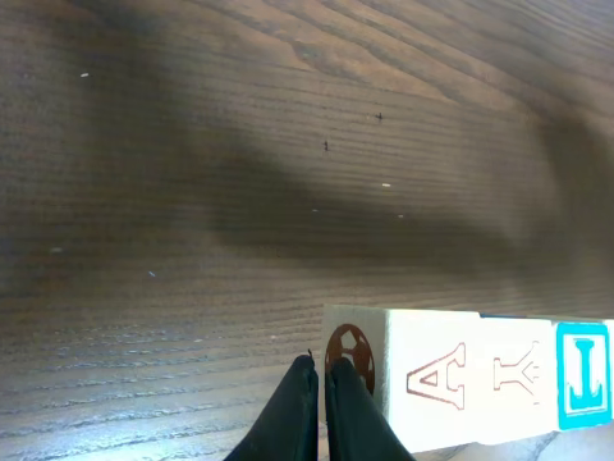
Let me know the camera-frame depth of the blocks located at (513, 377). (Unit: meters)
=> 0.106 m
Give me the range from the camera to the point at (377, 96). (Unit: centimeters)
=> 21.7 cm
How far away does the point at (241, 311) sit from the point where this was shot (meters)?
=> 0.171 m
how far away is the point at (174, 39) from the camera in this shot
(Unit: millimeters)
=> 170 mm
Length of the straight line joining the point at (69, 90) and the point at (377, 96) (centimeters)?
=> 14.0 cm
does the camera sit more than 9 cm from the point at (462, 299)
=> Yes
